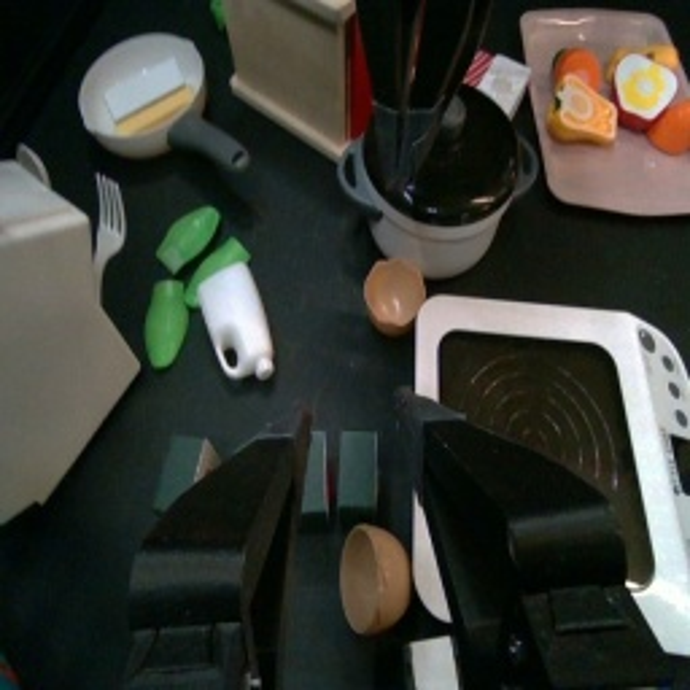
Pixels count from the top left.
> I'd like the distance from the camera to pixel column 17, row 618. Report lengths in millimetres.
Its depth is about 244mm.
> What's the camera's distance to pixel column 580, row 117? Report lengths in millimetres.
Roughly 354mm from the viewpoint.
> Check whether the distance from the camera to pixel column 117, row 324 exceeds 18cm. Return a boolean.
true
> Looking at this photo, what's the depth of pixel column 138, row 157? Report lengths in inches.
Looks like 15in.
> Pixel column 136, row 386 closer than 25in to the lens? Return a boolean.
true
